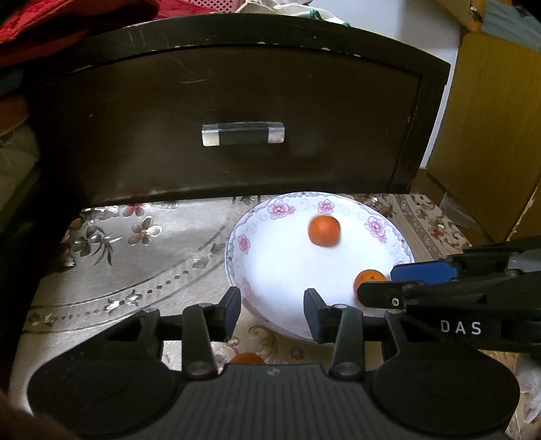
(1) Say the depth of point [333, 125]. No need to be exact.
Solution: Approximately 28 centimetres.
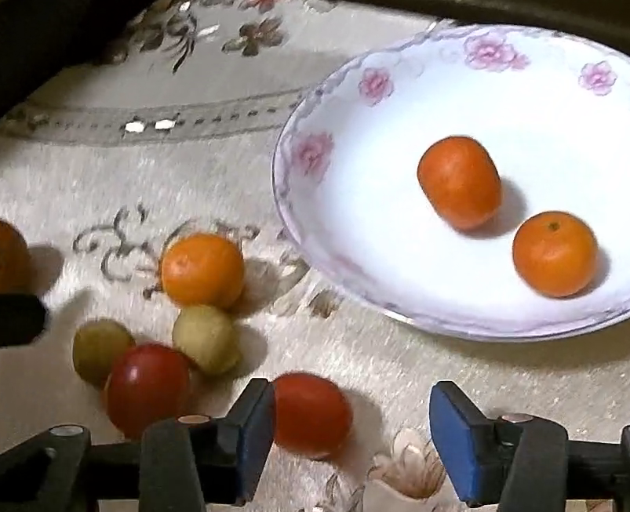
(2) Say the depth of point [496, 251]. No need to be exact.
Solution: Approximately 21 centimetres.
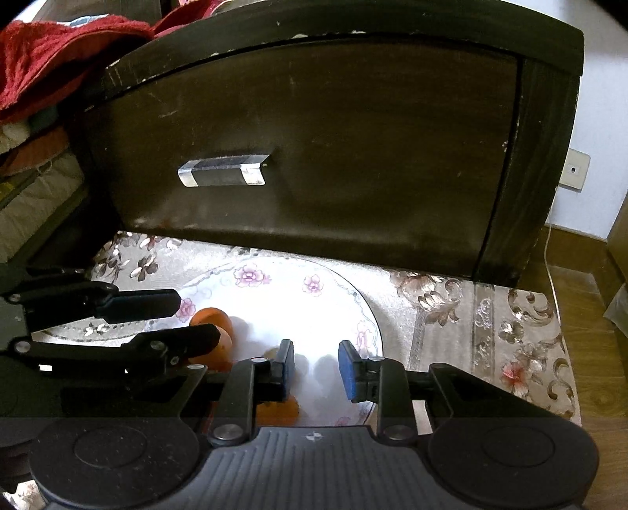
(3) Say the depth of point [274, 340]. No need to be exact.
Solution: Approximately 21 centimetres.
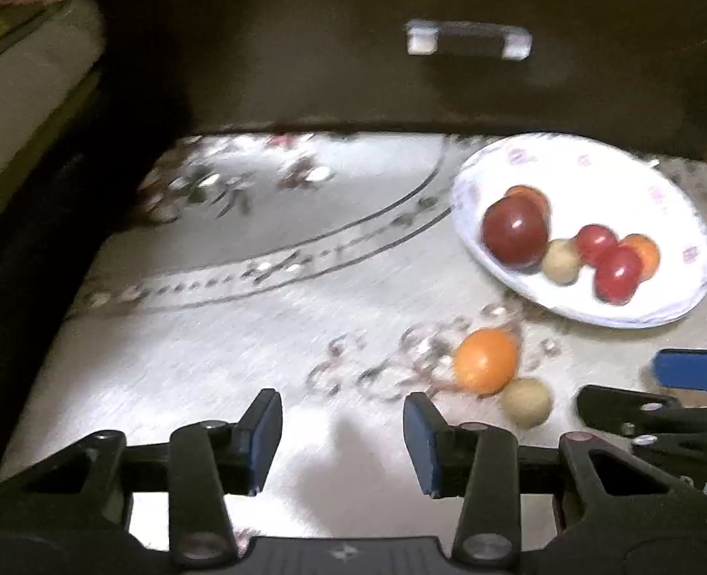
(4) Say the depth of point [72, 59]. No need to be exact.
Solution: Approximately 28 centimetres.
